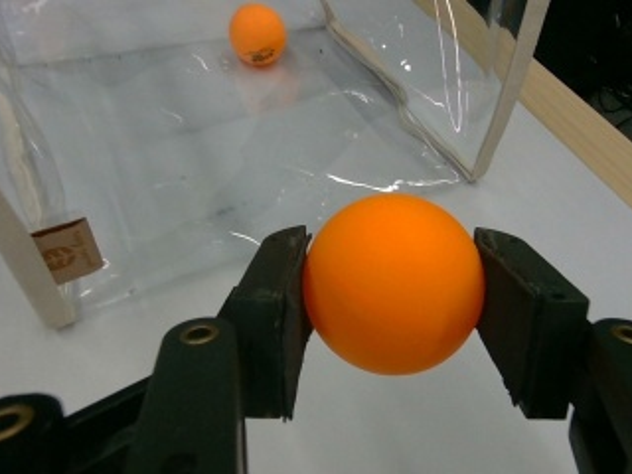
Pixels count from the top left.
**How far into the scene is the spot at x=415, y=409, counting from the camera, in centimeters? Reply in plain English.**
The depth of the spot at x=415, y=409 is 18.9 centimetres.

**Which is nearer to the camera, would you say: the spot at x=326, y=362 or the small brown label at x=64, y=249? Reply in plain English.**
Out of the spot at x=326, y=362 and the small brown label at x=64, y=249, closest to the camera is the small brown label at x=64, y=249.

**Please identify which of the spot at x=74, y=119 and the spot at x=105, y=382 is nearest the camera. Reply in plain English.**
Looking at the spot at x=74, y=119 and the spot at x=105, y=382, what sits nearer the lens is the spot at x=105, y=382.

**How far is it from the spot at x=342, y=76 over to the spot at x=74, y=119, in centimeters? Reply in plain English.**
Going straight from the spot at x=342, y=76 to the spot at x=74, y=119 covers 18.4 centimetres.

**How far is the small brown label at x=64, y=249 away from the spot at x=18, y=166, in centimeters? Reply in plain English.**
As the crow flies, the small brown label at x=64, y=249 to the spot at x=18, y=166 is 11.2 centimetres.

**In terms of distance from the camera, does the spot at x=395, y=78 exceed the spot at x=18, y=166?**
Yes.

